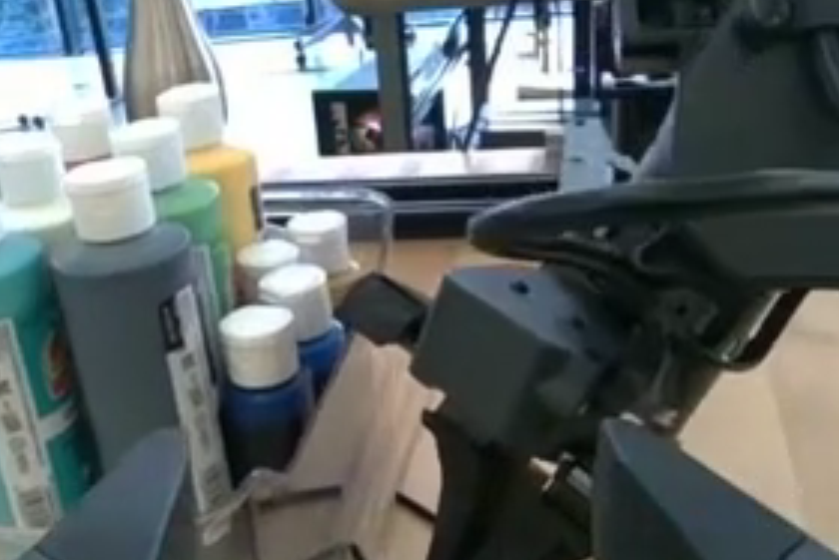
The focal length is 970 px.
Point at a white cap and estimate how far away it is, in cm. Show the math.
Pixel: (106, 187)
Endpoints: (103, 163), (118, 240)
Size in the image = sqrt((118 - 103)^2 + (240 - 163)^2) = 78 px
Physical size: about 2.5 cm
Depth = focal length * physical size / size in the image = 970 * 2.5 / 78 = 31.1 cm
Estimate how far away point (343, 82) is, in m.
2.60
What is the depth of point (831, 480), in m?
0.38
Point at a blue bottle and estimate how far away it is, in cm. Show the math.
Pixel: (271, 393)
Endpoints: (264, 306), (270, 468)
Size in the image = sqrt((270 - 264)^2 + (468 - 306)^2) = 162 px
Physical size: about 5.9 cm
Depth = focal length * physical size / size in the image = 970 * 5.9 / 162 = 35.3 cm
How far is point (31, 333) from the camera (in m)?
0.33
